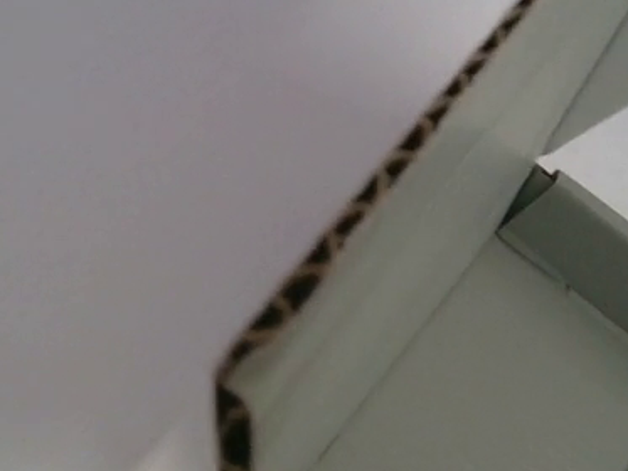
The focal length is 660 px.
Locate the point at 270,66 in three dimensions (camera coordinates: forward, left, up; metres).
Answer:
(0.253, 0.017, 0.063)

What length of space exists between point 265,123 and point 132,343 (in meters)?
0.094

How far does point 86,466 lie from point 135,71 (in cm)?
13.8

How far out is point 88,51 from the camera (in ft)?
0.766

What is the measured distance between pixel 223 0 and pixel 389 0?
0.227ft

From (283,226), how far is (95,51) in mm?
93

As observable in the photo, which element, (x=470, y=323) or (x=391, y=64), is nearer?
(x=470, y=323)

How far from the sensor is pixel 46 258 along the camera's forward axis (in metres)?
0.204

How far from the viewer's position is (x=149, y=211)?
21.9cm

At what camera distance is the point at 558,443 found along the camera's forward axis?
0.709 ft

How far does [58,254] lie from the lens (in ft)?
0.673

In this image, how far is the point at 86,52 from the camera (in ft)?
0.764

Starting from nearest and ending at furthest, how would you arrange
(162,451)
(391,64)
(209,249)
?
(162,451)
(209,249)
(391,64)

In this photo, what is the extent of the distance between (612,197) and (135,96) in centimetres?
18.8

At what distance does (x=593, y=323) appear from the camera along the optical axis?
235 millimetres

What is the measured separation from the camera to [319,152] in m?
0.246

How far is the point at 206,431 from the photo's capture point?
0.199 m

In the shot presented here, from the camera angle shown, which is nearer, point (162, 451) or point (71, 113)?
point (162, 451)

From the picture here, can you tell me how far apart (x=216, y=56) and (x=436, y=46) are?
0.298 feet

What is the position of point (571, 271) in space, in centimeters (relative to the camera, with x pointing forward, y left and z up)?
(23.1, -8.4, -1.2)

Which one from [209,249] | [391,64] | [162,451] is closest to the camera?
[162,451]

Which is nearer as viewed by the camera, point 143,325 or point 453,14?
point 143,325

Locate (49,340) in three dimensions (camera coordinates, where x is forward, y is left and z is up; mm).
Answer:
(195, 82, -33)
